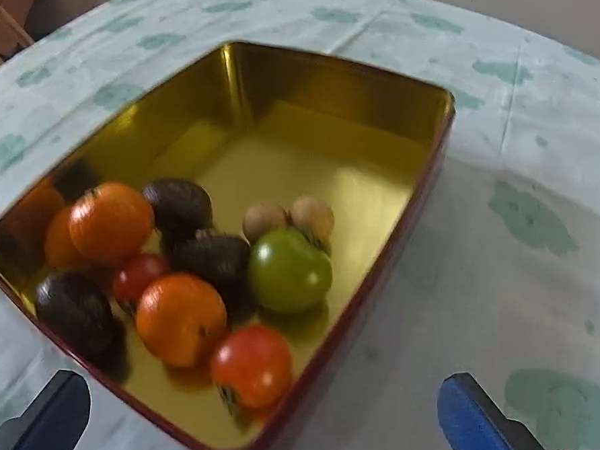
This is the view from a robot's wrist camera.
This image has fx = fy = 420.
[request] How much is the width of the green tomato located at (288,269)?
A: 0.8 in
B: 1.4 in
[reply] B
